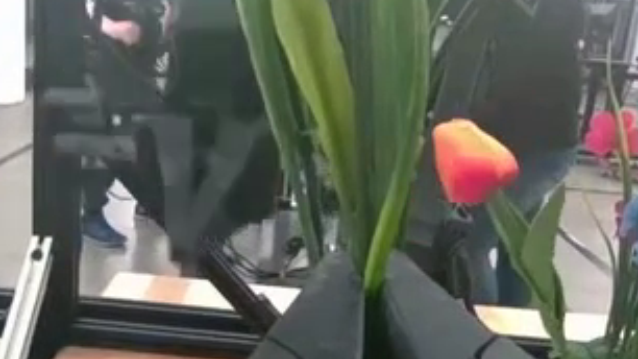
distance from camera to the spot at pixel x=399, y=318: 8 centimeters
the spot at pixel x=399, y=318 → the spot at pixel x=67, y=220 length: 59 centimeters
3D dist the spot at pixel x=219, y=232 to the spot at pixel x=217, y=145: 4 centimeters
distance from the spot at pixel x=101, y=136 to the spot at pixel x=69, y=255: 32 centimeters
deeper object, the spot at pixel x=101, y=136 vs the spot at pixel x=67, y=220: the spot at pixel x=67, y=220
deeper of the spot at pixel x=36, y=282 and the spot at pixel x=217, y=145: the spot at pixel x=36, y=282
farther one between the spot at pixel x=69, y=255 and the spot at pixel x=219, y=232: the spot at pixel x=69, y=255
